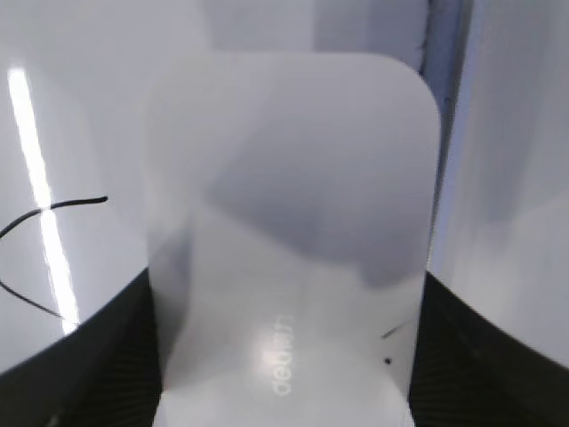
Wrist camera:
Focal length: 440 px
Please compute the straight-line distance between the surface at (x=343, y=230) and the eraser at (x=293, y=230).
0.010 metres
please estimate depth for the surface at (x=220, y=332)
0.103 metres
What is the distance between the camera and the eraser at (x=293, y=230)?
0.092 metres
